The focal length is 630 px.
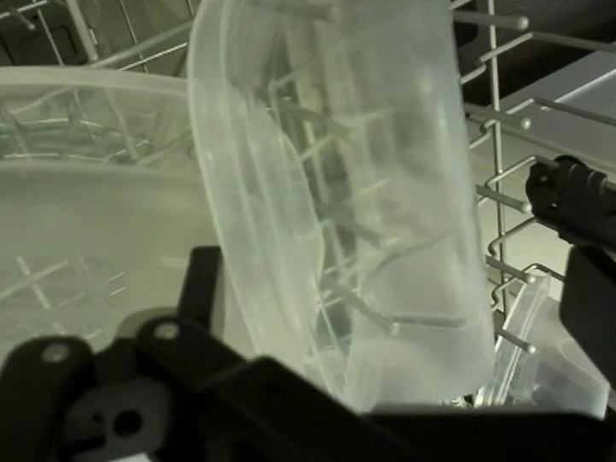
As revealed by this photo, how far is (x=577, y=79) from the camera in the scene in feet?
3.409

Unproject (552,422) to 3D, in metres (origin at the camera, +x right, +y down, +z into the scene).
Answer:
(0.037, 0.029, 0.098)

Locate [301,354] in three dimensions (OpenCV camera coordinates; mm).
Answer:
(-2, 35, 179)

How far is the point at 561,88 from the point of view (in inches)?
40.45

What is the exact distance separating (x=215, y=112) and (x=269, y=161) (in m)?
0.022

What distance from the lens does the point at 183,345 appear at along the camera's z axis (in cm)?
11.2

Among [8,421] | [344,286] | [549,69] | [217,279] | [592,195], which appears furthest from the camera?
[549,69]

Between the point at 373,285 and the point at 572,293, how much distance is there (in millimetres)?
58

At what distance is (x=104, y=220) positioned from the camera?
156mm

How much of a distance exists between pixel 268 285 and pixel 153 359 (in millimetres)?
61

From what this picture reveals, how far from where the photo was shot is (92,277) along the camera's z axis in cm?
16.1

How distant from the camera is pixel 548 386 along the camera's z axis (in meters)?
0.353

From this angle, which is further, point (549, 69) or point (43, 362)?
point (549, 69)

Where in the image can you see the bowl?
[402,114]

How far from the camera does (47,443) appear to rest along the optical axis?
0.087 metres

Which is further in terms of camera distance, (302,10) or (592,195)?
(592,195)

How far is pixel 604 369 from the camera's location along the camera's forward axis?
0.145 metres
